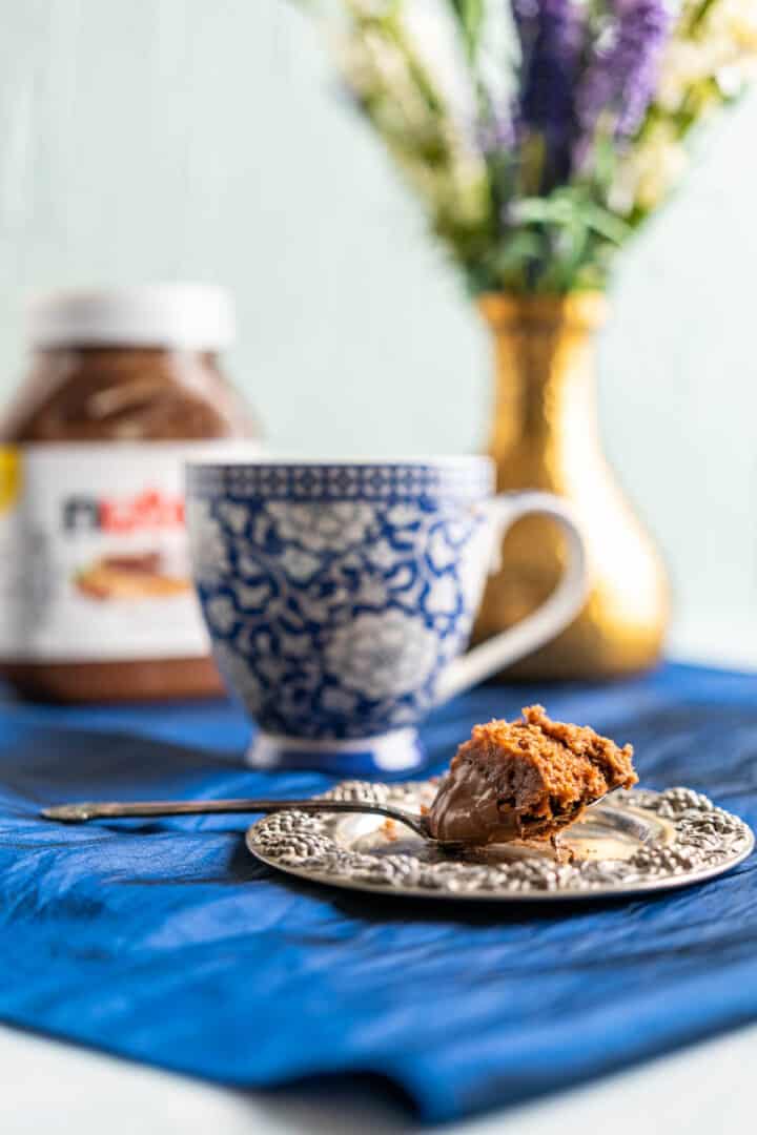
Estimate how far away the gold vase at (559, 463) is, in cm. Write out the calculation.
Edges: (571, 292), (571, 679)
True size: about 14.0 cm
Size in pixels = 679 - 292 = 387 px
Focal length: about 2350 px
Distance from the camera = focal length * true size / size in pixels = 2350 * 14.0 / 387 = 85.0 cm
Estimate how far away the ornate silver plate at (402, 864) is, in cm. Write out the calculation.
Edges: (245, 835), (754, 848)
True size: about 12.0 cm
Size in pixels = sqrt((754 - 245)^2 + (848 - 835)^2) = 509 px
Distance from the camera = focal length * true size / size in pixels = 2350 * 12.0 / 509 = 55.4 cm
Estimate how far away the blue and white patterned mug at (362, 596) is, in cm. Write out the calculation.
Edges: (194, 583), (587, 583)
True size: about 11.4 cm
Size in pixels = 587 - 194 = 393 px
Distance from the camera = focal length * true size / size in pixels = 2350 * 11.4 / 393 = 68.2 cm
